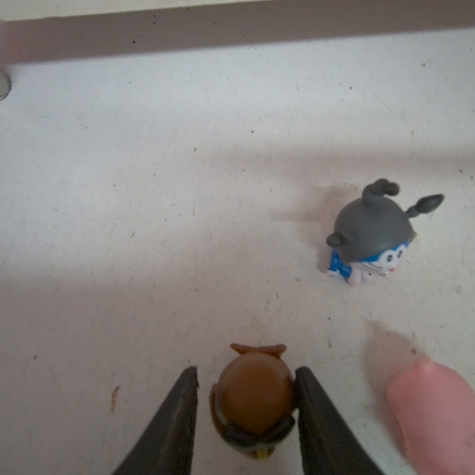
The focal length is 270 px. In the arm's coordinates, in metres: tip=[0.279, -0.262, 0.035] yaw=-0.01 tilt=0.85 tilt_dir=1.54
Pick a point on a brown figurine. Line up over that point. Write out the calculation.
Brown figurine: pixel (252, 397)
Where the gripper would land: (245, 383)
Gap right in the picture ≈ 0.002 m
Gap up in the picture ≈ -0.002 m
Picture right, in the arm's axes = (cos(yaw), sin(yaw)) = (cos(-0.01), sin(-0.01)) = (1.000, -0.010)
Picture up, in the arm's axes = (-sin(yaw), cos(yaw)) = (0.010, 1.000)
Move = gap right * picture right + gap up * picture up = 0.002 * (1.000, -0.010) + (-0.002) * (0.010, 1.000) = (0.002, -0.002) m
Goal = tip + move = (0.279, -0.262) + (0.002, -0.002) = (0.281, -0.264) m
Length of the move = sqrt(0.002^2 + (-0.002)^2) = 0.003 m
Lined up already (within 0.02 m)? 0.003 < 0.02, so yes
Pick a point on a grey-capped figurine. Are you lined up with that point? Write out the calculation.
Grey-capped figurine: pixel (371, 234)
Where the gripper would land: (245, 383)
Gap right in the picture ≈ 0.046 m
Gap up in the picture ≈ 0.047 m
Picture right, in the arm's axes = (cos(yaw), sin(yaw)) = (cos(-0.01), sin(-0.01)) = (1.000, -0.010)
Picture up, in the arm's axes = (-sin(yaw), cos(yaw)) = (0.010, 1.000)
Move = gap right * picture right + gap up * picture up = 0.046 * (1.000, -0.010) + 0.047 * (0.010, 1.000) = (0.046, 0.047) m
Goal = tip + move = (0.279, -0.262) + (0.046, 0.047) = (0.325, -0.215) m
Length of the move = sqrt(0.046^2 + 0.047^2) = 0.066 m
Lined up (within 0.02 m)? 0.066 >= 0.02, so no
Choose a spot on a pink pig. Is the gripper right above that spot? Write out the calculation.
Pink pig: pixel (439, 415)
Where the gripper would land: (245, 383)
Gap right in the picture ≈ 0.068 m
Gap up in the picture ≈ -0.010 m
Picture right, in the arm's axes = (cos(yaw), sin(yaw)) = (cos(-0.01), sin(-0.01)) = (1.000, -0.010)
Picture up, in the arm's axes = (-sin(yaw), cos(yaw)) = (0.010, 1.000)
Move = gap right * picture right + gap up * picture up = 0.068 * (1.000, -0.010) + (-0.010) * (0.010, 1.000) = (0.068, -0.011) m
Goal = tip + move = (0.279, -0.262) + (0.068, -0.011) = (0.347, -0.273) m
Length of the move = sqrt(0.068^2 + (-0.011)^2) = 0.069 m
Lined up (within 0.02 m)? 0.069 >= 0.02, so no
